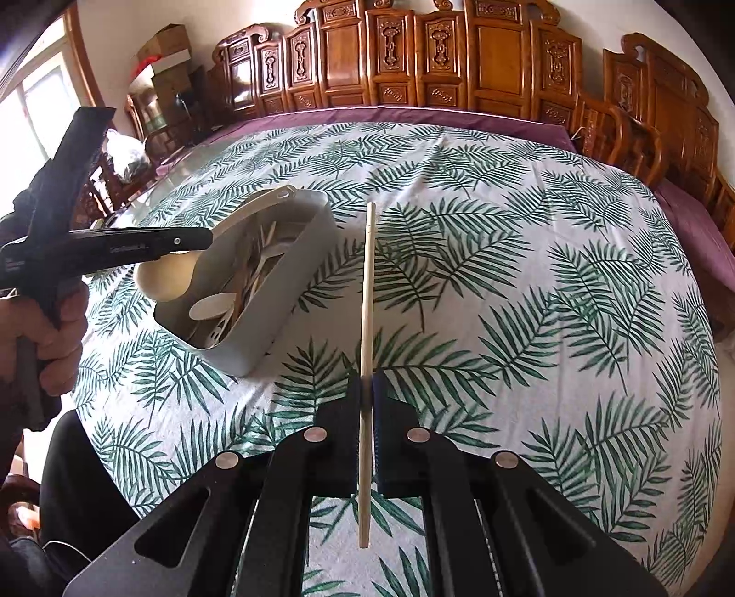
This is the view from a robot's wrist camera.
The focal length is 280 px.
- How far into the scene is point (271, 161), counting from the camera?
- 514 mm
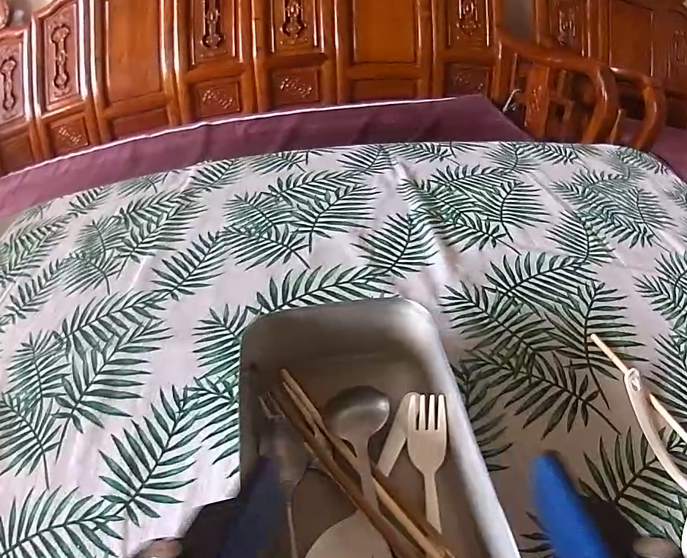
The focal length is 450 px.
- How far into the scene is point (588, 191), counting from the camera?
- 543 mm
